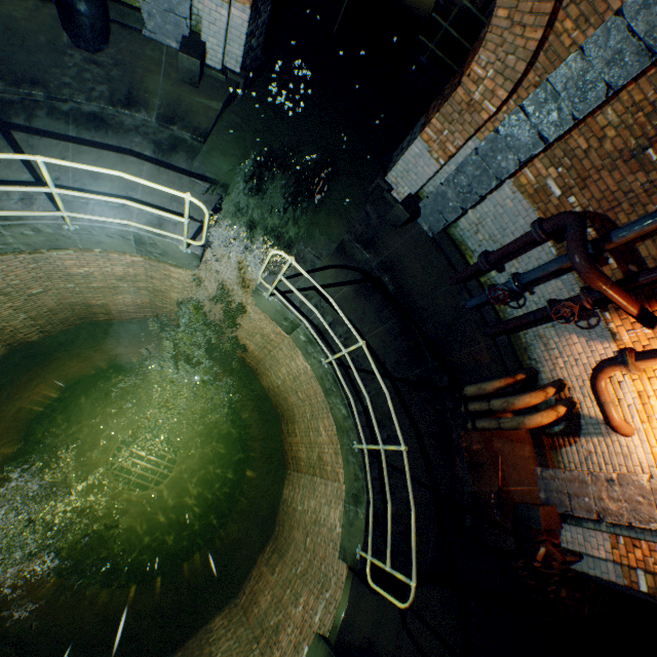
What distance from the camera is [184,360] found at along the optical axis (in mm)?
13273

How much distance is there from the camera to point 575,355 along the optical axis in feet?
17.8

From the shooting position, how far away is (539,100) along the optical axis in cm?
432

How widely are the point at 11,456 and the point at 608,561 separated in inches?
630

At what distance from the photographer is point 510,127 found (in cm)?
470

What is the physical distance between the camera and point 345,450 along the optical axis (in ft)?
18.3

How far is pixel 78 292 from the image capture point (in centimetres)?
687

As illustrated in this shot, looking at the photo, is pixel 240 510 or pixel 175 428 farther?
pixel 175 428

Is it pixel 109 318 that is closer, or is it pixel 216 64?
pixel 216 64

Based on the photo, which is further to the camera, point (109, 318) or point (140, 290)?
point (109, 318)

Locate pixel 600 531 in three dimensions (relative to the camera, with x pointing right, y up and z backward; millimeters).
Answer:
(4120, -3076, -4984)

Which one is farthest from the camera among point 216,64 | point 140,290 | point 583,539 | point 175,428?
point 175,428

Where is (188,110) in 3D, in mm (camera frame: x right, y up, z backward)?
(-2363, 3678, -5539)

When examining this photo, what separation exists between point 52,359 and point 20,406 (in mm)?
2183

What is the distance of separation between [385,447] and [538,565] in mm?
3814

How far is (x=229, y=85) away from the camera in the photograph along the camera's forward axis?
5.85 meters

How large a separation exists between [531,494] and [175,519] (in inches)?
504

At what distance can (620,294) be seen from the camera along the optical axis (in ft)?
13.9

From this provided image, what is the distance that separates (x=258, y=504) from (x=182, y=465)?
4499 millimetres

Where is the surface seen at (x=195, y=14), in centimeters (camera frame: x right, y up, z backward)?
(-208, 490, -514)

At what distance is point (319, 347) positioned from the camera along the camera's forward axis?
17.7 ft

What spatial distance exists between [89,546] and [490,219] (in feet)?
52.3

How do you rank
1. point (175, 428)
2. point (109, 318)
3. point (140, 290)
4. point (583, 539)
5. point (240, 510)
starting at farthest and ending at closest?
point (175, 428) > point (240, 510) > point (109, 318) > point (140, 290) > point (583, 539)
